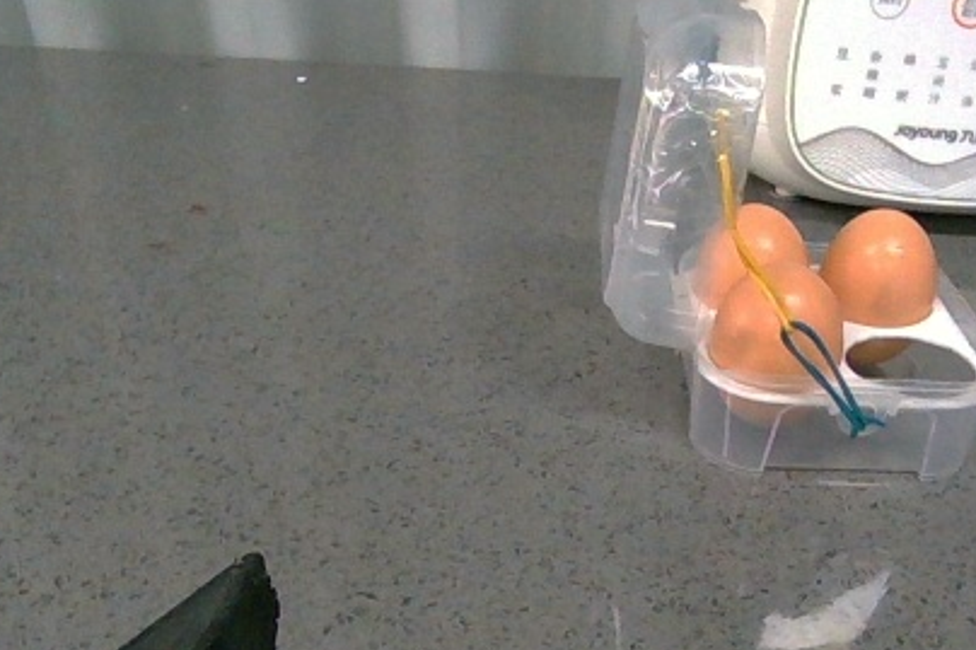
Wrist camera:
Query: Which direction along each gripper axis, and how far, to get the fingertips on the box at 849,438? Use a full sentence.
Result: The TCP reaches the box at 849,438 after a tool-frame translation of 78 millimeters to the right, 99 millimeters down and 183 millimeters forward.
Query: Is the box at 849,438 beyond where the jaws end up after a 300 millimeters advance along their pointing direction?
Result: Nope
